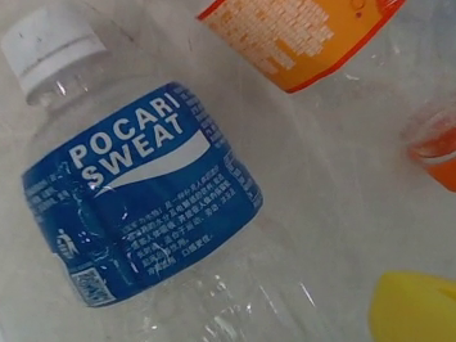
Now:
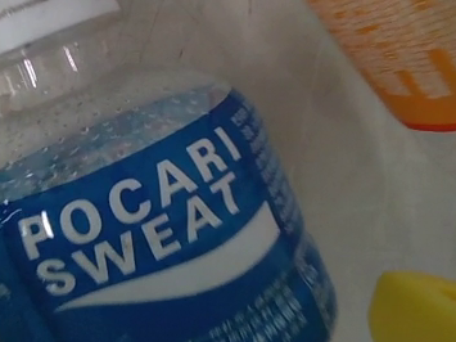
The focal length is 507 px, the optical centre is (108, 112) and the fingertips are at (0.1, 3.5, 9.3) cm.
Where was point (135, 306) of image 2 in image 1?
[135, 183]
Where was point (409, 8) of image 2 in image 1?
[257, 21]
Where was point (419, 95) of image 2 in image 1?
[282, 69]
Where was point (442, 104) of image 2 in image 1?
[294, 71]
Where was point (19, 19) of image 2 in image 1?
[54, 58]
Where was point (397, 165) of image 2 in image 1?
[307, 131]
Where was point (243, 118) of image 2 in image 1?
[180, 90]
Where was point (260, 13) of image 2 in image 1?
[197, 49]
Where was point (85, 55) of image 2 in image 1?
[91, 75]
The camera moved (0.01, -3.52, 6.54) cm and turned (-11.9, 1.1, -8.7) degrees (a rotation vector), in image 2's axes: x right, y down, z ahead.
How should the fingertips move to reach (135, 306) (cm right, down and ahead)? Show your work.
Same point in image 1: (135, 183)
Lens distortion: small
With the camera's turn undone = (135, 183) rotated by (11.9, -1.1, 8.7) degrees = (122, 80)
Shift in y = 80 - 306 = -226 px
Pixels from centre = 80 - 112 = -32 px
Depth = (focal length * move down - pixels from centre * move ahead) / shift = (507 * (-3.52) - (-32) * 6.54) / (-226) = (-1784.64 - (-209.28)) / (-226) = -1575.36 / (-226) = 7.0 cm
Right of the camera = (x - centre x) * depth / focal length = (135 - 108) * 7.0 / 507 = 0.4 cm
Down from the camera = (y - centre y) * depth / focal length = (306 - 112) * 7.0 / 507 = 2.7 cm
From the fingertips = (right, down, depth) - fingertips = (0.4, 2.7, 7.0) - (0.1, 3.5, 9.3) = (0.3, -0.8, -2.3) cm
Between the fingers? maybe
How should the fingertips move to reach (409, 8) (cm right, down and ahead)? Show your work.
Same point in image 1: (257, 21)
Lens distortion: small
With the camera's turn undone = (257, 21) rotated by (11.9, -1.1, 8.7) degrees = (275, -67)
Shift in x = 275 - 409 = -134 px
Pixels from centre = 275 - 108 = 167 px
Depth = (focal length * move right - pixels from centre * move ahead) / shift = (507 * 0.01 - 167 * 6.54) / (-134) = (5.07 - 1092.18) / (-134) = -1087.11 / (-134) = 8.1 cm
Right of the camera = (x - centre x) * depth / focal length = (409 - 108) * 8.1 / 507 = 4.8 cm
Down from the camera = (y - centre y) * depth / focal length = (8 - 112) * 8.1 / 507 = -1.7 cm
From the fingertips = (right, down, depth) - fingertips = (4.8, -1.7, 8.1) - (0.1, 3.5, 9.3) = (4.7, -5.2, -1.2) cm
Between the fingers? no
